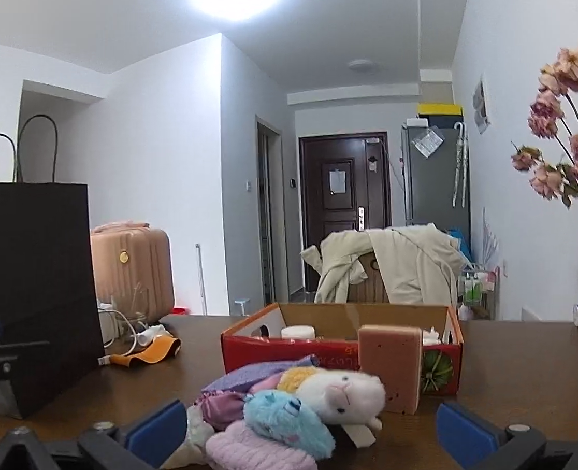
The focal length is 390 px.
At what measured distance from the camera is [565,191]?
646mm

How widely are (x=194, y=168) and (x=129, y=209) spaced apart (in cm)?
78.5

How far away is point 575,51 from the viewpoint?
0.430 metres

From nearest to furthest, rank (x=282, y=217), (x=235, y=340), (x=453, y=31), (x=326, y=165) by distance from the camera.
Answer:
(x=235, y=340) → (x=453, y=31) → (x=282, y=217) → (x=326, y=165)

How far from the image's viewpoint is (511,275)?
1697mm

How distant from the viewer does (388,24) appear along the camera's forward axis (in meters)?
2.968

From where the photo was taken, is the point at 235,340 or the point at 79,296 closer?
the point at 235,340

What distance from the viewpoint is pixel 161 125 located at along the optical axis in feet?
10.754

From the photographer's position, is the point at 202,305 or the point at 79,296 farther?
the point at 202,305

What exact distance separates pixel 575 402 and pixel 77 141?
4370 millimetres

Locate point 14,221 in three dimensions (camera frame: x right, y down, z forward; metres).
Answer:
(-0.392, -0.042, 0.452)

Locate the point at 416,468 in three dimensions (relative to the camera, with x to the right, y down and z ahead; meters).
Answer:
(0.115, 0.207, 0.287)

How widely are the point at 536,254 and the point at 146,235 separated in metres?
1.396

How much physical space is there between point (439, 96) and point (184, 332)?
3.737 m

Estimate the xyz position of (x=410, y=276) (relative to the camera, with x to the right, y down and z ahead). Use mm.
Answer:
(421, 136, 1291)

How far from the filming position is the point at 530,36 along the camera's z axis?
3.715 feet

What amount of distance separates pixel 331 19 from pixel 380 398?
11.009 feet

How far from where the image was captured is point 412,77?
4.203m

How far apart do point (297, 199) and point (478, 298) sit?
343.5 centimetres

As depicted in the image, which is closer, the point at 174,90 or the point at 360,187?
the point at 174,90

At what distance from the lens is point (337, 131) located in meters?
5.014

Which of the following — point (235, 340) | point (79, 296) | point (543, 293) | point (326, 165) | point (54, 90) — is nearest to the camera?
point (235, 340)

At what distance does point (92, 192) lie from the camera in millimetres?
3549
